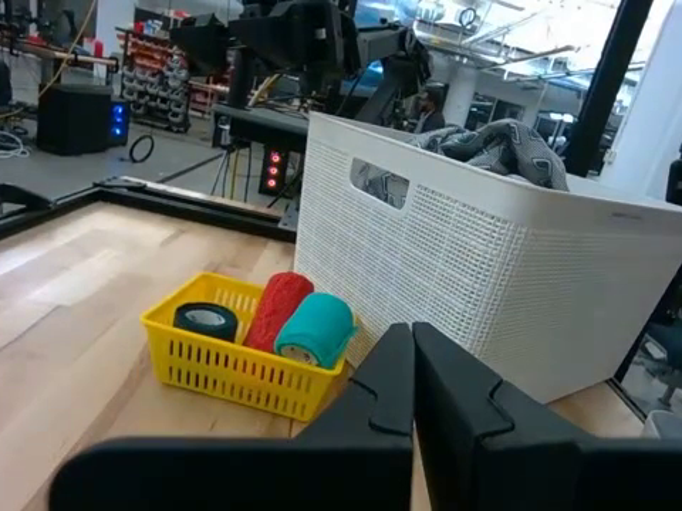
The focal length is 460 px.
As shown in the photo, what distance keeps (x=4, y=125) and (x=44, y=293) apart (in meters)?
5.148

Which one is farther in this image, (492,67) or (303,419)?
(492,67)

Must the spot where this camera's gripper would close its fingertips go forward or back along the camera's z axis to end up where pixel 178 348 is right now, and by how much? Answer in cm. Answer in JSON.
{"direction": "forward", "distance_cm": 23.9}

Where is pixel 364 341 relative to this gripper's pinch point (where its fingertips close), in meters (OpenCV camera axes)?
(0.007, 0.065, 0.349)

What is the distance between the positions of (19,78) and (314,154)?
5.560m

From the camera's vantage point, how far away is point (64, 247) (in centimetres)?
57.1

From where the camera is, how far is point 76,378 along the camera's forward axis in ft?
1.156

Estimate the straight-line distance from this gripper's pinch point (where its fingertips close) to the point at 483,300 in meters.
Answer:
0.247

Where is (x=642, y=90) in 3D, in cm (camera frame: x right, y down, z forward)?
(254.6, -139.8, 369.5)

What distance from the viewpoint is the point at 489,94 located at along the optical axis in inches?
191.10

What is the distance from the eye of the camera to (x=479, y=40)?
4893 millimetres

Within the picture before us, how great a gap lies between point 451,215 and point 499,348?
0.401ft

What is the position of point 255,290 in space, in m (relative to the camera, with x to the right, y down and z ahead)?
(-0.081, 0.033, 0.446)

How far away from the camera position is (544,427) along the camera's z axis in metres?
0.058

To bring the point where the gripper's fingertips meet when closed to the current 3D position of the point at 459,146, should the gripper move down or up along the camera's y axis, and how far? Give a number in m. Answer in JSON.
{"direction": "up", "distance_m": 0.119}

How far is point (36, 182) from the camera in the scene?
3.592m

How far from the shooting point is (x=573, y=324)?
426mm

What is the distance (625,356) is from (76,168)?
4593 mm

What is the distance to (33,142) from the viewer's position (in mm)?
4512

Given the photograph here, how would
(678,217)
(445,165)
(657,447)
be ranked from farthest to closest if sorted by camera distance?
1. (678,217)
2. (445,165)
3. (657,447)

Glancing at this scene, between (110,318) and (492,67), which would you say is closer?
(110,318)

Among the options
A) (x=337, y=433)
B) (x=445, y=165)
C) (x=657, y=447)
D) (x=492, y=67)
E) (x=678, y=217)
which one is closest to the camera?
(x=657, y=447)

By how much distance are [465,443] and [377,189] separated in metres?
0.393

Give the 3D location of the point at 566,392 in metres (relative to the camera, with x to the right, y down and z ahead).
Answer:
(0.246, 0.150, 0.484)

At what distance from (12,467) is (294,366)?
0.560 ft

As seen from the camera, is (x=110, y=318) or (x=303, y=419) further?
(x=110, y=318)

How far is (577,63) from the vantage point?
4.481 metres
